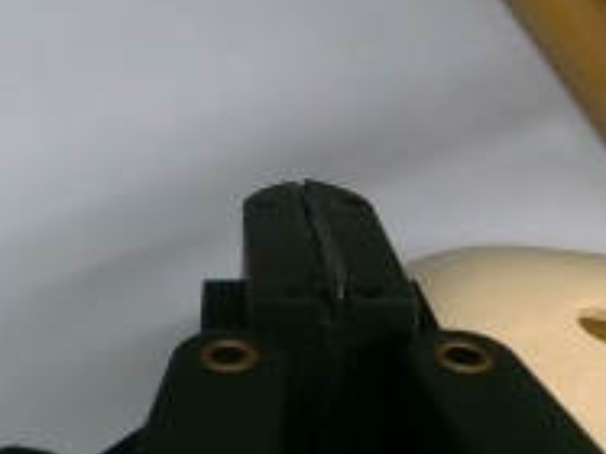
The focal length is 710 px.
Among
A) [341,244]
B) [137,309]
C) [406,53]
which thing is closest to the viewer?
[341,244]

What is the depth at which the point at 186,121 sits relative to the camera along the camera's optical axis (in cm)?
18.6

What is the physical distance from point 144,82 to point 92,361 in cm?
7.7

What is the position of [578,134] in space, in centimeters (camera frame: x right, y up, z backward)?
(7.2, 2.4, -19.0)

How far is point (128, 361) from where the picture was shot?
0.160 metres

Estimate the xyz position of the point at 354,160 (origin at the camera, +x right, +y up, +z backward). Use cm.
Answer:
(1.3, 1.7, -18.4)

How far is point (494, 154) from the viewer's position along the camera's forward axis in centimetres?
18.7

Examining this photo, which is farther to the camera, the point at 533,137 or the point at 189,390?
the point at 533,137

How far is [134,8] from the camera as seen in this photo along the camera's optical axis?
0.200 m

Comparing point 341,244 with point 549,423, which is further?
point 341,244

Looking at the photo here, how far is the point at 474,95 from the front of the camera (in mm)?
193

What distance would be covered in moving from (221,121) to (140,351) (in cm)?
6.4

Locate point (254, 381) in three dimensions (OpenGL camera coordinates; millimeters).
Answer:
(-5, -15, -69)

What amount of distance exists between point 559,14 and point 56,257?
0.486ft

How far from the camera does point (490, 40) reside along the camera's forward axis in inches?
7.91

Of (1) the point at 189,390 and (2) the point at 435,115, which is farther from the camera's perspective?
(2) the point at 435,115

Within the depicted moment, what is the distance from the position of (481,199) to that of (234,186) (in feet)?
0.204

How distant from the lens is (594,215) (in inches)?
7.14

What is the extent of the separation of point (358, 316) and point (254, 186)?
0.337 feet

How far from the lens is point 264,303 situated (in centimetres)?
8.0

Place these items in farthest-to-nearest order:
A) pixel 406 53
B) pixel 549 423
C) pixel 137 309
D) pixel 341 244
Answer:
1. pixel 406 53
2. pixel 137 309
3. pixel 341 244
4. pixel 549 423

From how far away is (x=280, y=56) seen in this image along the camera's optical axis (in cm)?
19.5

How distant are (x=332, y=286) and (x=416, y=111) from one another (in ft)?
0.382
